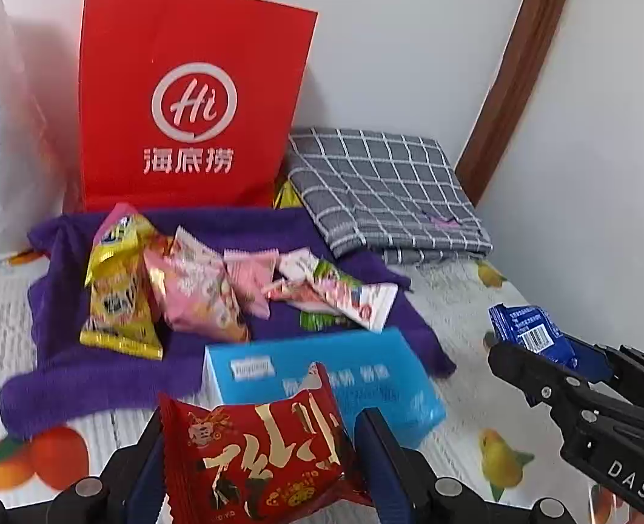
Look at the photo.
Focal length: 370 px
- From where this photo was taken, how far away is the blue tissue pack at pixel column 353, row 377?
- Roughly 0.237 m.
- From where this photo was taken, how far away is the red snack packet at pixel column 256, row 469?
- Roughly 0.093 m.
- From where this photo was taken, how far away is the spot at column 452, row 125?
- Roughly 0.674 m.
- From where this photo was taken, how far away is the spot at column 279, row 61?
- Roughly 0.345 m.
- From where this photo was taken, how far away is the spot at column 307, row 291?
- Roughly 0.329 m.
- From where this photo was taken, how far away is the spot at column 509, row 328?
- Roughly 0.168 m.
